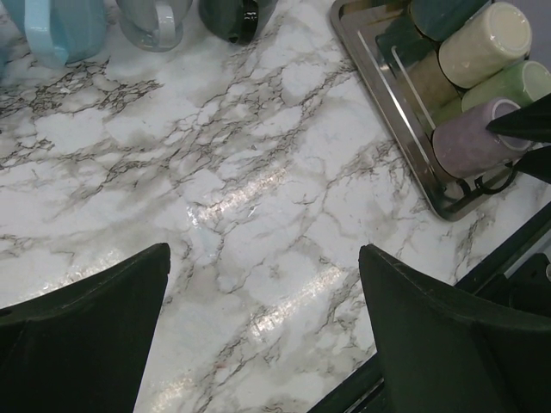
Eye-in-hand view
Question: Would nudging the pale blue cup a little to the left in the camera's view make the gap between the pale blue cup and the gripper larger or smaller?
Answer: Larger.

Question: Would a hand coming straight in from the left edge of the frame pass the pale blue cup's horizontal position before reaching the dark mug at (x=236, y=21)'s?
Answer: Yes.

